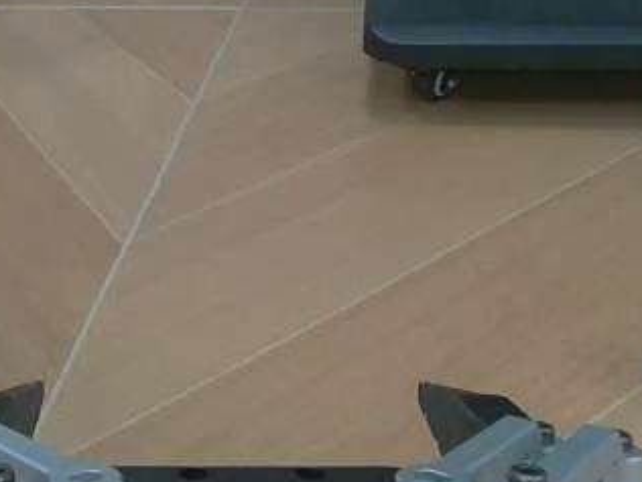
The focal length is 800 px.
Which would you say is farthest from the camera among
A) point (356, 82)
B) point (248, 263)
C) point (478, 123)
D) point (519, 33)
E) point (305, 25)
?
point (305, 25)

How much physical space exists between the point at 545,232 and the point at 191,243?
239 mm

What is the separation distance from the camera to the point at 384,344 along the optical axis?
48.3 centimetres

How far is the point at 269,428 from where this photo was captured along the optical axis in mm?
435

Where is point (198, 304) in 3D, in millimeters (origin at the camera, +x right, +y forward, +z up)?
(-79, 508, -41)

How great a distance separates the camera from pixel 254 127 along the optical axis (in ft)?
2.198

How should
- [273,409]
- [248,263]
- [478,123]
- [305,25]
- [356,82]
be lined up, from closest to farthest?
[273,409] → [248,263] → [478,123] → [356,82] → [305,25]

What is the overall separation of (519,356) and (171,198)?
10.67 inches

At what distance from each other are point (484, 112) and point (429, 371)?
0.952 feet

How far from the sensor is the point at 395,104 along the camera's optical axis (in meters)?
0.695

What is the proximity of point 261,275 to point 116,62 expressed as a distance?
13.97 inches

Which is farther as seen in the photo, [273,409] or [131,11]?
[131,11]

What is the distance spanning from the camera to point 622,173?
61.4 centimetres

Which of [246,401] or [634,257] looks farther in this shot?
[634,257]

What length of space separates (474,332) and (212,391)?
0.159 metres

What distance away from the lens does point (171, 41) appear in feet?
2.621

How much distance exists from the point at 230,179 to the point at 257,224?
61mm

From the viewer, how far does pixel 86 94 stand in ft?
2.367

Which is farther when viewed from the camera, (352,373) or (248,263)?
(248,263)

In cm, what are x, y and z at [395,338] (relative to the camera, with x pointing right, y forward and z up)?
(4.2, 48.6, -5.8)

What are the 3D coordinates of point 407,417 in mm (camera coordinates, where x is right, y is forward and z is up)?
(45, 442, -95)

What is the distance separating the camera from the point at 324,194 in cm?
59.7

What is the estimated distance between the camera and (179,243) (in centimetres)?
55.5
